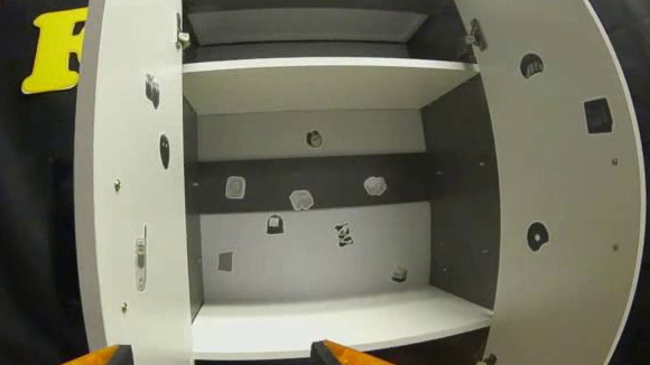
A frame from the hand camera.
Query: Point (25,364) closer than point (136,13)? Return a boolean.
Result: false
Query: Which object, point (127,39) or point (147,74), has more distance to the camera?
Result: point (147,74)
Query: How far away from the viewer does point (262,39) sit?
Result: 709 millimetres
Query: What's the as-the-crow-flies distance from point (136,13) to point (44,85)?
Result: 779 millimetres
Query: which of point (520,104) and point (44,85) does the camera see from farther away
Result: point (44,85)
Query: Please give distance of point (262,39) from point (127,39).
Result: 529 millimetres
Query: What is the distance between point (147,74) and point (520,104), measured point to point?
Result: 466 millimetres
